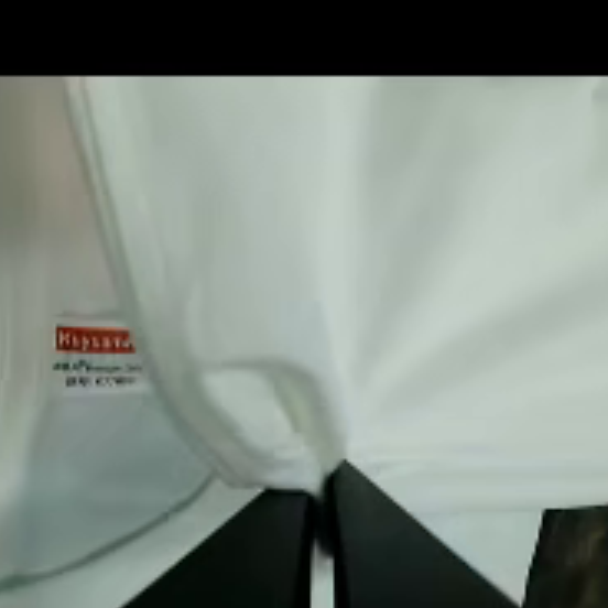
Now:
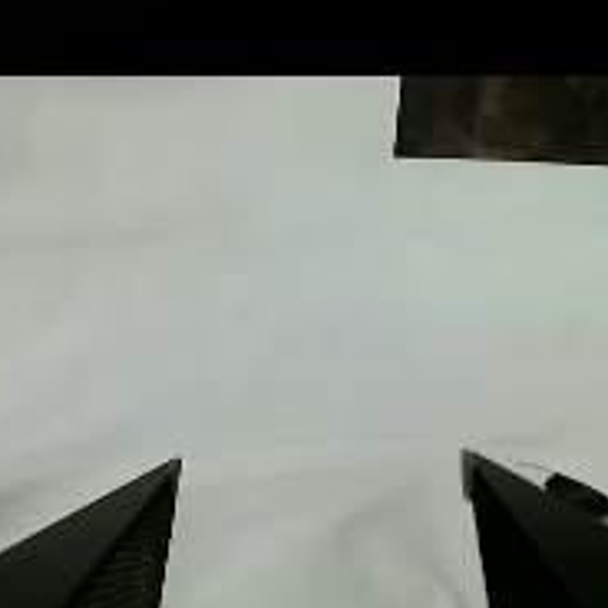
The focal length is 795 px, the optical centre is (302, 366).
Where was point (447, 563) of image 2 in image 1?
out of view
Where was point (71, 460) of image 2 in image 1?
out of view
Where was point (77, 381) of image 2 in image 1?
out of view
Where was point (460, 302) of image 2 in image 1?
out of view
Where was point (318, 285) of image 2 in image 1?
out of view
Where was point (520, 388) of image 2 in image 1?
out of view
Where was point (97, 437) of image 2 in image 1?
out of view
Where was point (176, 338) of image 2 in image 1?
out of view
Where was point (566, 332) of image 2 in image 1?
out of view
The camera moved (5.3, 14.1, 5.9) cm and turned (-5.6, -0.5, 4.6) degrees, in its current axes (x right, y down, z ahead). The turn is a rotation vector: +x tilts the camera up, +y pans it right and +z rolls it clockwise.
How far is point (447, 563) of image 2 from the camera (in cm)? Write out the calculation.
Same point in image 1: out of view, so can't triangulate
Depth by eye ≈ 31.8 cm
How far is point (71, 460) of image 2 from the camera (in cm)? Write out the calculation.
Same point in image 1: out of view, so can't triangulate
Depth by eye ≈ 23.9 cm
